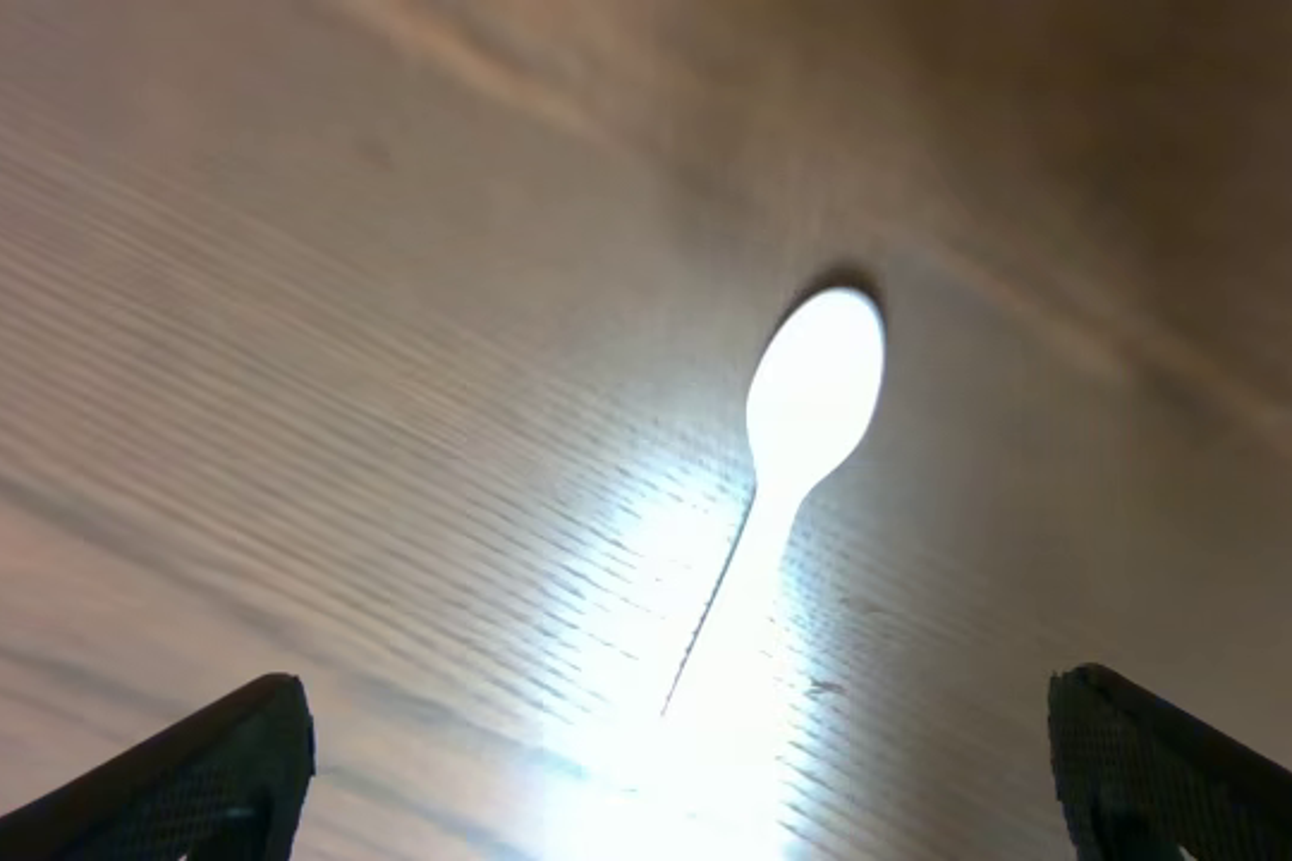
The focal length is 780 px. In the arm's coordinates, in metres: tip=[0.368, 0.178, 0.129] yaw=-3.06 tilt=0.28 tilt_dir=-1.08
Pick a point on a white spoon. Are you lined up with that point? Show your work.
White spoon: pixel (817, 383)
Going straight down, the gripper lands at: (752, 455)
Gap right in the image ≈ 0.018 m
Gap up in the image ≈ 0.022 m
Image right, in the arm's axes = (cos(yaw), sin(yaw)) = (cos(-3.06), sin(-3.06)) = (-0.997, -0.082)
Image up, in the arm's axes = (-sin(yaw), cos(yaw)) = (0.082, -0.997)
Move = gap right × image right + gap up × image up = 0.018 × (-0.997, -0.082) + 0.022 × (0.082, -0.997) = (-0.016, -0.023) m
Goal = tip + move = (0.368, 0.178) + (-0.016, -0.023) = (0.352, 0.155) m
Length of the move = √((-0.016)² + (-0.023)²) = 0.028 m
Lined up (within 0.02 m)? 0.028 ≥ 0.02, so no
